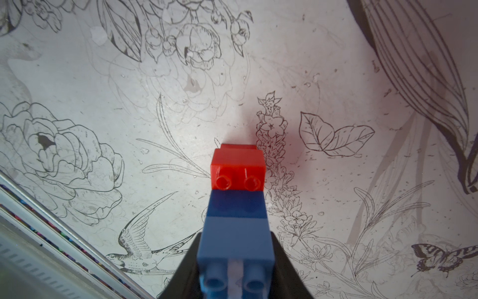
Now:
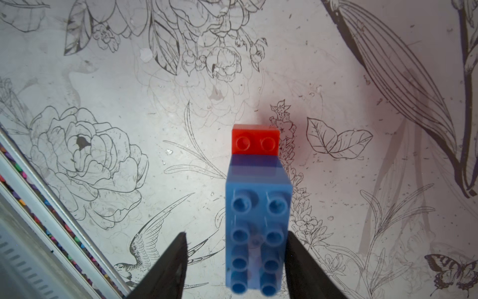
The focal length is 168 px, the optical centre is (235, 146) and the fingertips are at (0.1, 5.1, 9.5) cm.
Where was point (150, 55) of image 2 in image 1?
[105, 36]
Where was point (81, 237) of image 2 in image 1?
[67, 232]
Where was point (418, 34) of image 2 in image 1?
[448, 6]
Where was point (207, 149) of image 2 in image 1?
[187, 147]
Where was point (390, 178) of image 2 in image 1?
[388, 175]
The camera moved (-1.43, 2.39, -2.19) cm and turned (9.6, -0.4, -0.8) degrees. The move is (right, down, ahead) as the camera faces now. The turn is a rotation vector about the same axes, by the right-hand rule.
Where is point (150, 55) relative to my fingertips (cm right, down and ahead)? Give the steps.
Match in image 1: (105, 36)
Lens distortion: small
Corrected for the turn = (105, 36) rotated by (-9.6, 0.4, 0.8) degrees = (119, 71)
Parallax in x = 119 - 150 = -31 px
Pixels from centre = 119 - 235 = -116 px
Depth = (focal length × move right - pixels from centre × move ahead) / parallax = (168 × (-1.43) - (-116) × (-2.19)) / (-31) = (-240.24 - 254.04) / (-31) = -494.28 / (-31) = 15.9 cm
Right of the camera ≈ -8.0 cm
Down from the camera ≈ -8.0 cm
Offset = (right, down, depth) - fingertips = (-8.0, -8.0, 15.9) - (0.1, 5.1, 9.5) = (-8.1, -13.1, 6.4) cm
Would closing now pinch that exact spot? no
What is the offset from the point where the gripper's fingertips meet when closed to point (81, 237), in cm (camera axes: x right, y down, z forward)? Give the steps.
Match in image 1: (67, 232)
Lens distortion: small
Corrected for the turn = (67, 232) rotated by (-9.6, 0.4, 0.8) degrees = (50, 268)
Parallax in x = 50 - 81 = -31 px
Pixels from centre = 50 - 235 = -185 px
Depth = (focal length × move right - pixels from centre × move ahead) / parallax = (168 × (-1.43) - (-185) × (-2.19)) / (-31) = (-240.24 - 405.15) / (-31) = -645.39 / (-31) = 20.8 cm
Right of the camera ≈ -19.1 cm
Down from the camera ≈ 10.5 cm
Offset = (right, down, depth) - fingertips = (-19.1, 10.5, 20.8) - (0.1, 5.1, 9.5) = (-19.2, 5.4, 11.3) cm
Would closing now pinch that exact spot? no
